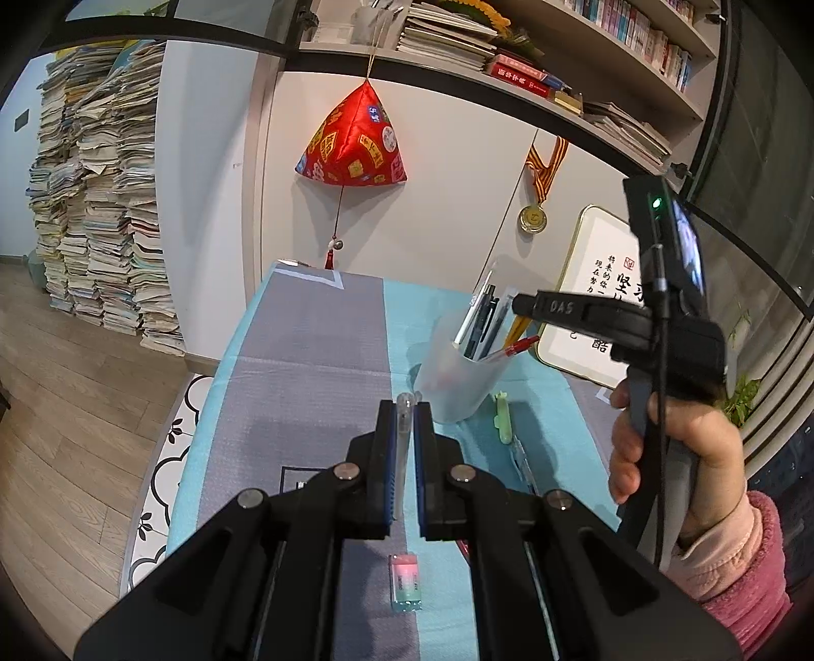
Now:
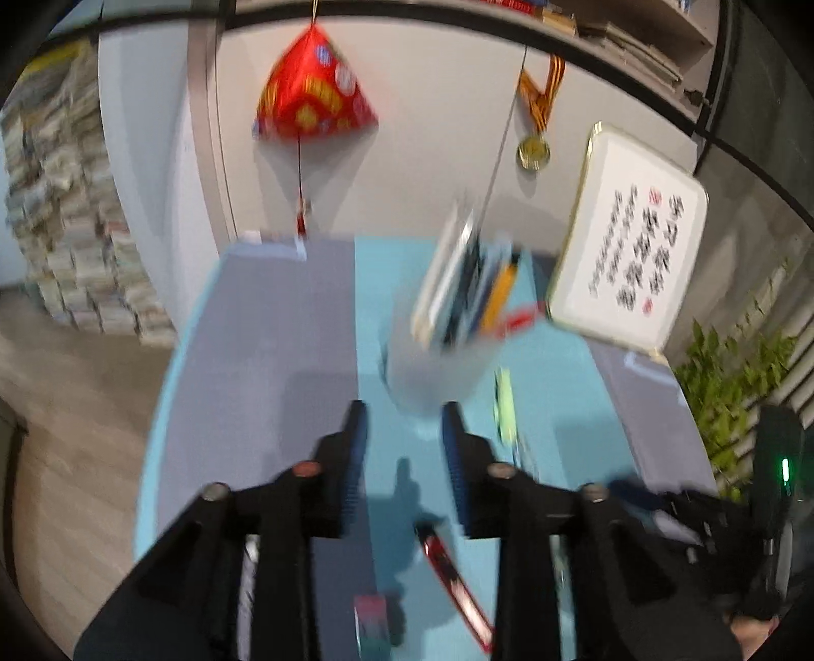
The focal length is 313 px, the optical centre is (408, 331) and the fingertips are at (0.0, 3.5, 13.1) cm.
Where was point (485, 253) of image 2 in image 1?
[498, 296]
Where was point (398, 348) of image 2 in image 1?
[433, 357]
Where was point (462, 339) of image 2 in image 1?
[476, 359]
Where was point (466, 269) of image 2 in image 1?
[484, 306]
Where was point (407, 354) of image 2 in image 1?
[442, 361]
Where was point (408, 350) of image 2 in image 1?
[444, 358]
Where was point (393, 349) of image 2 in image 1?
[426, 360]
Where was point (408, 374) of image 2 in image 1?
[439, 378]
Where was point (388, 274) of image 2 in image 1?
[411, 308]
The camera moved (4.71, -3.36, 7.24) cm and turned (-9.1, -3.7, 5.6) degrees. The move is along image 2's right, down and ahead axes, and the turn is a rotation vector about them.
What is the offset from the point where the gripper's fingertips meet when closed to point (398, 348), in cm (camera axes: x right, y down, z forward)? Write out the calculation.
In image 1: (433, 357)
Lens distortion: small
Without the rotation = (433, 357) rotated by (9.1, 3.7, -5.6) degrees = (453, 304)
Parallax in x = 453 - 398 = 55 px
Pixels from centre = 453 - 408 = 45 px
Depth = (focal length * move right - pixels from centre * move ahead) / parallax = (313 * 4.71 - 45 * 7.24) / 55 = (1474.23 - 325.8) / 55 = 1148.43 / 55 = 20.9 cm
Right of the camera = (x - centre x) * depth / focal length = (398 - 408) * 20.9 / 313 = -0.7 cm
Down from the camera = (y - centre y) * depth / focal length = (348 - 331) * 20.9 / 313 = 1.1 cm
From the fingertips = (right, down, depth) - fingertips = (-0.7, 1.1, 20.9) - (0.0, 3.5, 13.1) = (-0.7, -2.4, 7.8) cm
Between the fingers? no
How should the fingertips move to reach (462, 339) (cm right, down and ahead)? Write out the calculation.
In image 1: (476, 359)
Lens distortion: small
Without the rotation = (476, 359) rotated by (9.1, 3.7, -5.6) degrees = (498, 301)
Parallax in y = 301 - 339 = -38 px
Pixels from centre = 301 - 331 = -30 px
Depth = (focal length * move down - pixels from centre * move ahead) / parallax = (313 * (-3.36) - (-30) * 7.24) / (-38) = (-1051.68 - (-217.2)) / (-38) = -834.48 / (-38) = 22.0 cm
Right of the camera = (x - centre x) * depth / focal length = (462 - 408) * 22.0 / 313 = 3.8 cm
Down from the camera = (y - centre y) * depth / focal length = (339 - 331) * 22.0 / 313 = 0.6 cm
From the fingertips = (right, down, depth) - fingertips = (3.8, 0.6, 22.0) - (0.0, 3.5, 13.1) = (3.8, -2.9, 8.9) cm
Between the fingers? no
